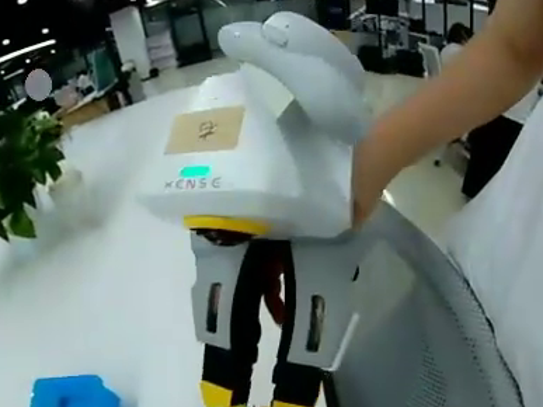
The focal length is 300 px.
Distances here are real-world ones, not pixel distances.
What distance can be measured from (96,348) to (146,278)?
0.464ft

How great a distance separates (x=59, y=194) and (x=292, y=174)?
1.971 feet

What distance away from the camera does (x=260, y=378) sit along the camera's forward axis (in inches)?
11.48

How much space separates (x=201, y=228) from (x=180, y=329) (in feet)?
1.084

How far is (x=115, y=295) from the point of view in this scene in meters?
0.413

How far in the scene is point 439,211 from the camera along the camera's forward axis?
1545 mm

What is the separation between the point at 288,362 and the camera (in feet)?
0.408

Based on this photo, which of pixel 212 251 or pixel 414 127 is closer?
pixel 212 251

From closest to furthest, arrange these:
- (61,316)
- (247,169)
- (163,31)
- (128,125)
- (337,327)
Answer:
(247,169) < (337,327) < (61,316) < (128,125) < (163,31)

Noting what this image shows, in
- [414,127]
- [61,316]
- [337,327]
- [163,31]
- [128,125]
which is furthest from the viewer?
[163,31]

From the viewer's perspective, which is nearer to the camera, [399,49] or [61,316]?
[61,316]

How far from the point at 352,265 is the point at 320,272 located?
0.015 m

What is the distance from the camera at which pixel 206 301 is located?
0.143 m

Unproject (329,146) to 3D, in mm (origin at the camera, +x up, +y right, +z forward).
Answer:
(18, 17, 89)

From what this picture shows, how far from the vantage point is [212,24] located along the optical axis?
4.692 meters

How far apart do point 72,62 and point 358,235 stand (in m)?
5.944

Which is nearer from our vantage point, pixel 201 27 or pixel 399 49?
pixel 399 49

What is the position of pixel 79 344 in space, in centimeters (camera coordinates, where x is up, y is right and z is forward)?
(-20.0, -29.2, 34.0)

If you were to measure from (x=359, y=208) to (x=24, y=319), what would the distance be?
59.9 cm

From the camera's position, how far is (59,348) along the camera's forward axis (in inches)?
13.16

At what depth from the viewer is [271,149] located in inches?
2.96

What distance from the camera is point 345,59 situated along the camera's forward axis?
0.076m

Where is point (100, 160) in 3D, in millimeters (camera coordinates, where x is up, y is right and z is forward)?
(170, -572, 883)
